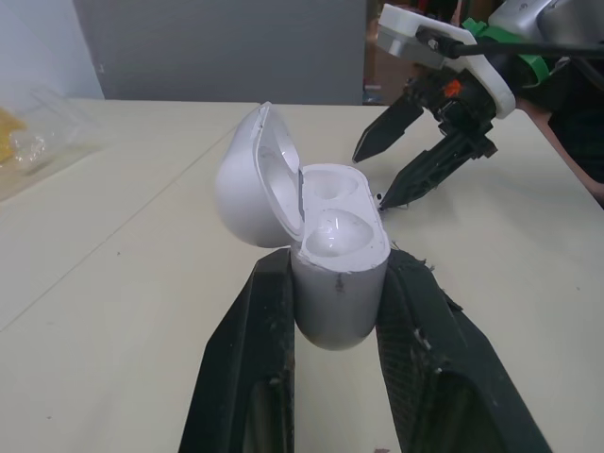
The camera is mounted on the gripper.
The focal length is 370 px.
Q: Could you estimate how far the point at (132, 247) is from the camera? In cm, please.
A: about 30 centimetres
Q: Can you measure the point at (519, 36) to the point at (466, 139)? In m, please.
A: about 0.08 metres
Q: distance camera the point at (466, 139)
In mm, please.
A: about 250 millimetres
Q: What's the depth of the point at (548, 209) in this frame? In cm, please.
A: about 31 centimetres
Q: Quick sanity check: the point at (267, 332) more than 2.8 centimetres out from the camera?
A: yes
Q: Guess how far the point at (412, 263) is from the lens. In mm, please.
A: about 81 millimetres
